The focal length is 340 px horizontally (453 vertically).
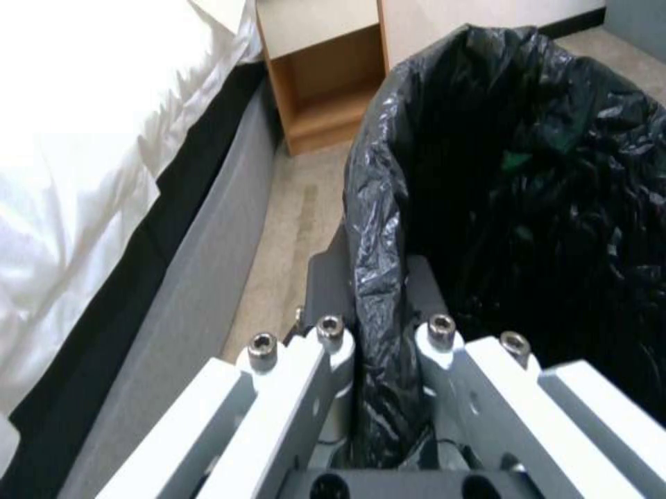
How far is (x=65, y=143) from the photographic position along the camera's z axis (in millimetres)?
400

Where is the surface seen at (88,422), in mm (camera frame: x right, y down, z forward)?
(-322, 171, 444)

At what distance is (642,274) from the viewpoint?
174 mm

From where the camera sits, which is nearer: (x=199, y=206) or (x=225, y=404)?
(x=225, y=404)

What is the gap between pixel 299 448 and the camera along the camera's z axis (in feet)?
0.244

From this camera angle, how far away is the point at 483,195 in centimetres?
19.2

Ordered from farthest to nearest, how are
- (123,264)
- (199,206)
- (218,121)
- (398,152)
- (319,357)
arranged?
(218,121), (199,206), (123,264), (398,152), (319,357)

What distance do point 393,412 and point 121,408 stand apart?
526 mm

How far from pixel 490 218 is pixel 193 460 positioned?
0.181 metres

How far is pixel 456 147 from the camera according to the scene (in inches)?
6.85

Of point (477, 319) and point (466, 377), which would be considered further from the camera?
point (477, 319)

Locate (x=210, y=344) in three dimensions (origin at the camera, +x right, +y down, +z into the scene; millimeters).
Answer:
(-255, 150, 708)

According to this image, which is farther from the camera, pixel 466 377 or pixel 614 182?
pixel 614 182

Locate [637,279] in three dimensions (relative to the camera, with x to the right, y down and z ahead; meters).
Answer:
(0.159, 0.012, 0.176)

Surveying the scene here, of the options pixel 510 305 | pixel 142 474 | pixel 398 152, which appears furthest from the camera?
pixel 510 305

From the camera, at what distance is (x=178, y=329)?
0.618 m

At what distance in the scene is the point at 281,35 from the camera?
3.595ft

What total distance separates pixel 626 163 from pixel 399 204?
140mm

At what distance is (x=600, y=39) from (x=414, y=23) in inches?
26.86

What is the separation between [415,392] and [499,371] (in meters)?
0.023

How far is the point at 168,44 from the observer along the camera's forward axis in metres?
0.634

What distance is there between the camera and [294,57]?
1.387 metres

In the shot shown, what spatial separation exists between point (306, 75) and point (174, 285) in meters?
1.005
